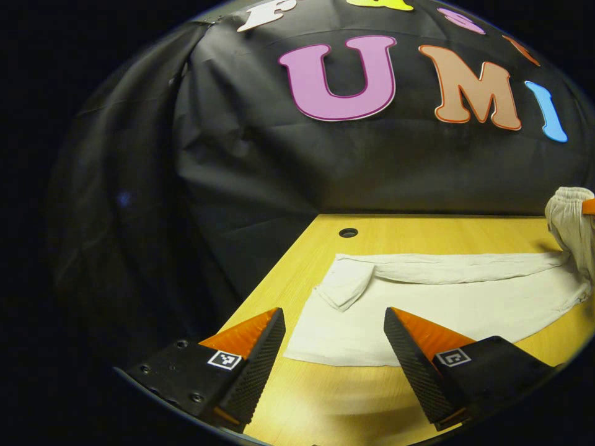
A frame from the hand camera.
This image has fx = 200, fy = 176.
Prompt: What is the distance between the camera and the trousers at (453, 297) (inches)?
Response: 8.7 in

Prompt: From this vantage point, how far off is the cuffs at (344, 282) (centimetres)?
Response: 32.4 cm

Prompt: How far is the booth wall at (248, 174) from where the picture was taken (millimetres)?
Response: 615 mm

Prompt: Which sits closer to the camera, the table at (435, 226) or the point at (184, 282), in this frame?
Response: The table at (435, 226)

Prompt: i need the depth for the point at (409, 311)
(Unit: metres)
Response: 0.231 m

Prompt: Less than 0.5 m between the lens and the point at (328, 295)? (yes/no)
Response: Yes

